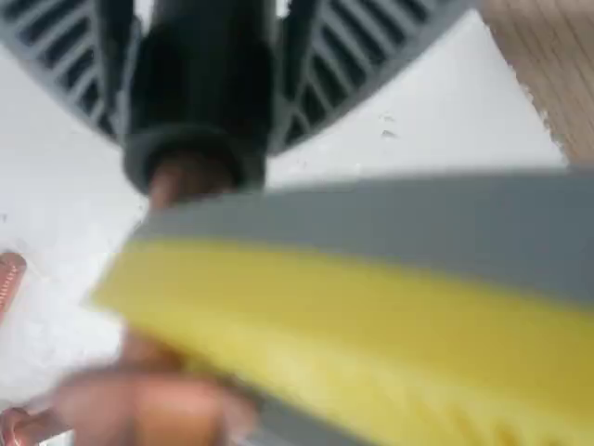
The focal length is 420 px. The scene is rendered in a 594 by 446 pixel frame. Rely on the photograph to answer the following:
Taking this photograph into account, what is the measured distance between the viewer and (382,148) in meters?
0.318

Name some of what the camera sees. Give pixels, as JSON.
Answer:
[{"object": "black sleeve", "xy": [200, 75]}]

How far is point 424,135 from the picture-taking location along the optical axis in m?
0.319
